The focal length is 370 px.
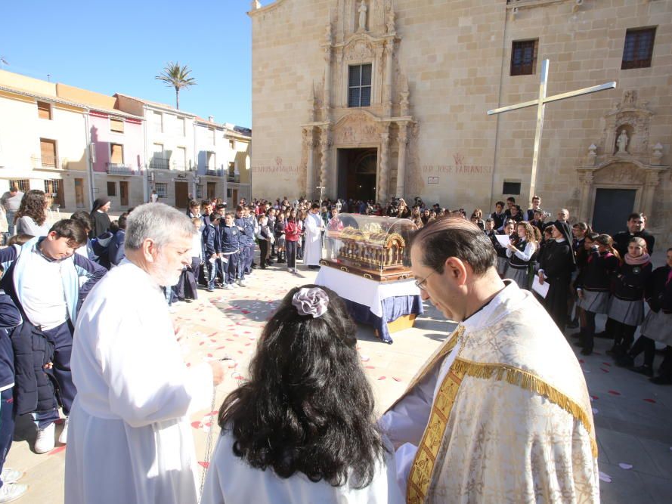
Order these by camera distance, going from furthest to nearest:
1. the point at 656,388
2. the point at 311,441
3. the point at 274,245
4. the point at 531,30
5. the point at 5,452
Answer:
the point at 531,30 > the point at 274,245 > the point at 656,388 > the point at 5,452 > the point at 311,441

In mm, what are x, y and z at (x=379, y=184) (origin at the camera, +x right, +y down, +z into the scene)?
(1986, -3096, 17150)

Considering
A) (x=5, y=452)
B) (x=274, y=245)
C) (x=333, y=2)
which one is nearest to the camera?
(x=5, y=452)

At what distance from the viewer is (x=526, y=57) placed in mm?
14408

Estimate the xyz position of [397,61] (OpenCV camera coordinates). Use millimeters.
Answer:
(2704, -8300, 16235)

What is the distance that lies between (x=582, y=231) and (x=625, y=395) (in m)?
2.79

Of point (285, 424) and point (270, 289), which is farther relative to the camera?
point (270, 289)

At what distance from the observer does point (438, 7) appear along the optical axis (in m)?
15.2

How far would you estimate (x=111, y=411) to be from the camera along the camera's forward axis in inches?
63.1

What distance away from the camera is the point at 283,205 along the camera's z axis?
49.8ft

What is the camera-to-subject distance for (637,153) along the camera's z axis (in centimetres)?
1313

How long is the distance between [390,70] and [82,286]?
1561cm

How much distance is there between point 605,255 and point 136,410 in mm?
6062

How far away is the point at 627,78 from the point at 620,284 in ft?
39.9

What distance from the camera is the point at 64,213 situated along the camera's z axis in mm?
24625

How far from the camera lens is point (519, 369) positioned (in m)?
1.20

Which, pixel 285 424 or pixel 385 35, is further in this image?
pixel 385 35

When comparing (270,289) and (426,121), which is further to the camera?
(426,121)

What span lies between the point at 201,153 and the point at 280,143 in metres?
19.4

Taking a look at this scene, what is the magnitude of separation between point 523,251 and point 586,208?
9.44 m

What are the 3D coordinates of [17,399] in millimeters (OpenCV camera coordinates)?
(-2355, 1089, 2785)

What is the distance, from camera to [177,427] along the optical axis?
173cm

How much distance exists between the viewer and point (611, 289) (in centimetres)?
525
